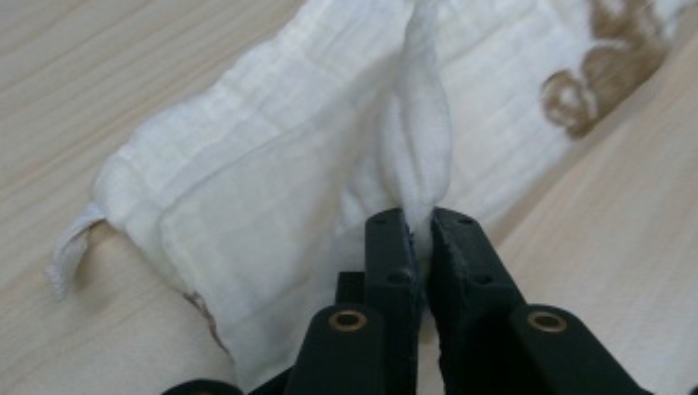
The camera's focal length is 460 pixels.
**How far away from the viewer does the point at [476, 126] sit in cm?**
12.2

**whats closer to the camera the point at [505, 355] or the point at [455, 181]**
point at [505, 355]

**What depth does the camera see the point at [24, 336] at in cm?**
12.7

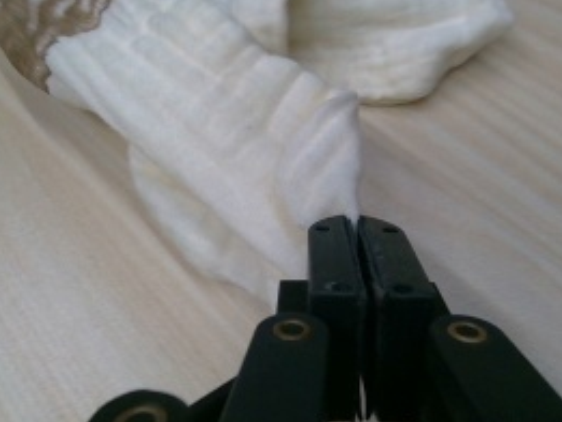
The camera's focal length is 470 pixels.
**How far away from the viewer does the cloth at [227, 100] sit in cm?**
13.1

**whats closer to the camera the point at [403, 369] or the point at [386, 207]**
point at [403, 369]

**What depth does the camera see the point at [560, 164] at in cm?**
13.9

